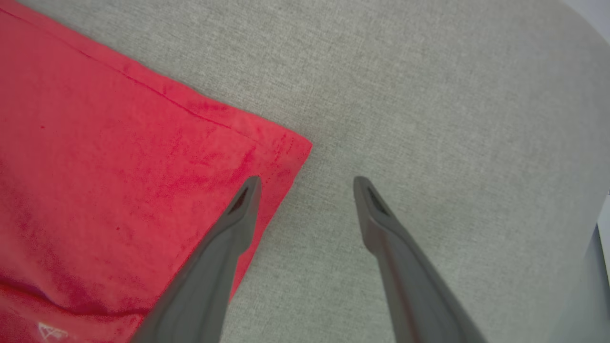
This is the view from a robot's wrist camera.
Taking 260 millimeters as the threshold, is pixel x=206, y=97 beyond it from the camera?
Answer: Nope.
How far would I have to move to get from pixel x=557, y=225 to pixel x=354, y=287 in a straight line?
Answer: Roughly 17.8 centimeters.
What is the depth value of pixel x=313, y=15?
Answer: Roughly 14.2 centimeters.
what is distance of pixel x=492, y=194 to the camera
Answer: Roughly 16.5 centimeters.
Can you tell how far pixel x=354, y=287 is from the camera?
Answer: Roughly 15.5 centimeters.
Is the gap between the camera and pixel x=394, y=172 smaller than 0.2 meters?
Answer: Yep.
